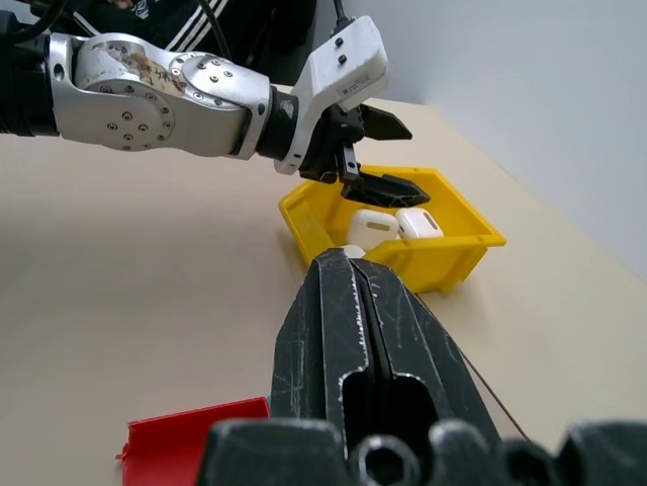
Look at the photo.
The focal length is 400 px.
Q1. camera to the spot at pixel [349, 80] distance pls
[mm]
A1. around 243 mm

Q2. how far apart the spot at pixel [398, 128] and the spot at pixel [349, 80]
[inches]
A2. around 5.1 in

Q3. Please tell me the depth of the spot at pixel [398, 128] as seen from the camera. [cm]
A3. around 36.1 cm

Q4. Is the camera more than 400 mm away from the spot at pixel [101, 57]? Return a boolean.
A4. false

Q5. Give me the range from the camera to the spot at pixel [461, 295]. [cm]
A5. around 39.9 cm

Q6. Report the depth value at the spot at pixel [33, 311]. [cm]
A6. around 25.9 cm

